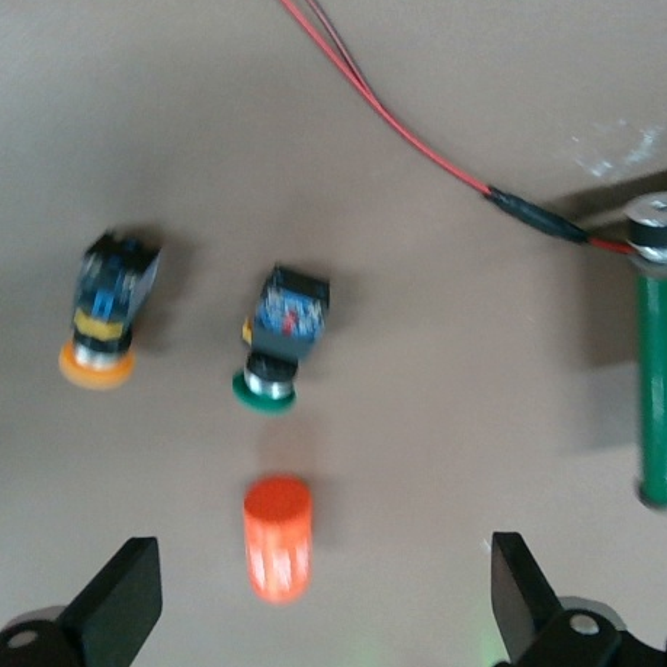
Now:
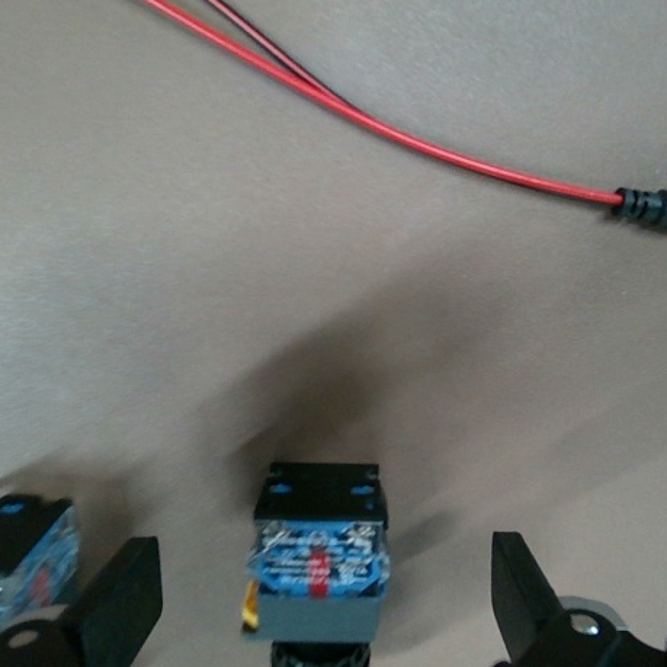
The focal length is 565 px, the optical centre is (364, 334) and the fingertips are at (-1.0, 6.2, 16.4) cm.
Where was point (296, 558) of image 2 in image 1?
[280, 313]
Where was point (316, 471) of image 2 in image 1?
[297, 275]
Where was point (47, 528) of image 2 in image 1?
[151, 260]
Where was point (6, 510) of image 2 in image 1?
[126, 248]
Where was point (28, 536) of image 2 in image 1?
[143, 262]
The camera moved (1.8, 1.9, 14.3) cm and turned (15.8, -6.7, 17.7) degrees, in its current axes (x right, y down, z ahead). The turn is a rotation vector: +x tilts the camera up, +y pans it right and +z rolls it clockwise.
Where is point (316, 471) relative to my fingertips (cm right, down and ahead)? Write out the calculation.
Match in image 1: (297, 275)
Lens distortion: small
Without the rotation = (297, 275) rotated by (-15.8, 6.7, -17.7) degrees = (372, 443)
Parallax in x = 372 - 316 = 56 px
Pixels from centre = 372 - 364 = 8 px
Depth = (focal length * move right - pixels from centre * move ahead) / parallax = (565 * 1.8 - 8 * 14.3) / 56 = (1017 - 114.4) / 56 = 902.6 / 56 = 16.1 cm
Right of the camera = (x - centre x) * depth / focal length = (316 - 364) * 16.1 / 565 = -1.4 cm
Down from the camera = (y - centre y) * depth / focal length = (471 - 334) * 16.1 / 565 = 3.9 cm
From the fingertips = (right, down, depth) - fingertips = (-1.4, 3.9, 16.1) - (-1.0, 6.2, 16.4) = (-0.4, -2.3, -0.3) cm
Between the fingers? no
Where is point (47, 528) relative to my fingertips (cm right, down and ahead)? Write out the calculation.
Match in image 1: (151, 260)
Lens distortion: small
Without the rotation = (151, 260) rotated by (-15.8, 6.7, -17.7) degrees = (232, 472)
Parallax in x = 232 - 47 = 185 px
Pixels from centre = 232 - 364 = -132 px
Depth = (focal length * move right - pixels from centre * move ahead) / parallax = (565 * 1.8 - (-132) * 14.3) / 185 = (1017 - (-1887.6)) / 185 = 2904.6 / 185 = 15.7 cm
Right of the camera = (x - centre x) * depth / focal length = (47 - 364) * 15.7 / 565 = -8.8 cm
Down from the camera = (y - centre y) * depth / focal length = (528 - 334) * 15.7 / 565 = 5.4 cm
From the fingertips = (right, down, depth) - fingertips = (-8.8, 5.4, 15.7) - (-1.0, 6.2, 16.4) = (-7.8, -0.8, -0.7) cm
Between the fingers? no
